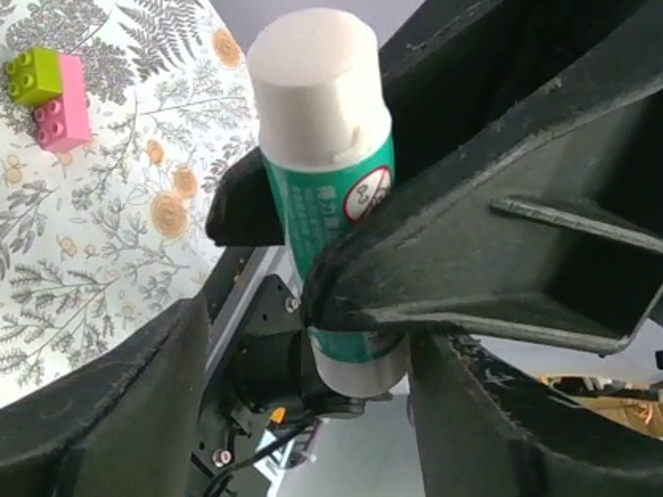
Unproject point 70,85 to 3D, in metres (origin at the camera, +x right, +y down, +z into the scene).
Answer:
(-0.187, -0.117, 0.480)

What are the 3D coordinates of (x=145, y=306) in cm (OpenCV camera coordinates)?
(-14.5, 4.5, 53.3)

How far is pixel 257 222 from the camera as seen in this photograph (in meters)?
0.116

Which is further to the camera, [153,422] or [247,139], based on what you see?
[247,139]

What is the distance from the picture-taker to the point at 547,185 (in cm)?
12.1

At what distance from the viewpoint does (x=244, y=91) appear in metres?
0.708

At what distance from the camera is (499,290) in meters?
0.130

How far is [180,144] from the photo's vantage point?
23.98 inches

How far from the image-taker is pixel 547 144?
114mm

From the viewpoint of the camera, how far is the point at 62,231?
1.588 ft

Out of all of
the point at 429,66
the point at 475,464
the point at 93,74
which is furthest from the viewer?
the point at 93,74

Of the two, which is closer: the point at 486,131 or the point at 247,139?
the point at 486,131

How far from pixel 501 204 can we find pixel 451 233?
0.035 feet

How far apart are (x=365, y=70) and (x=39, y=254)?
16.93 inches

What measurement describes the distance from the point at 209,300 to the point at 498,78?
0.481m

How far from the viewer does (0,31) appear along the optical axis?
47.7 centimetres

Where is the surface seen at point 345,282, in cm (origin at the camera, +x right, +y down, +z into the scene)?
(0.2, 0.5, 9.9)

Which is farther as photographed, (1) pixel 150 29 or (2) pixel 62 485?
(1) pixel 150 29

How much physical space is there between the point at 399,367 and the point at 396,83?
0.175ft

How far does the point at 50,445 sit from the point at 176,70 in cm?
59.6

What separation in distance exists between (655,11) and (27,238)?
0.435 m

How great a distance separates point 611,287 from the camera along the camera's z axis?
141 millimetres

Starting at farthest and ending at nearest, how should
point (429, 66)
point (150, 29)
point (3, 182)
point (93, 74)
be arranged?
point (150, 29) > point (93, 74) > point (3, 182) > point (429, 66)
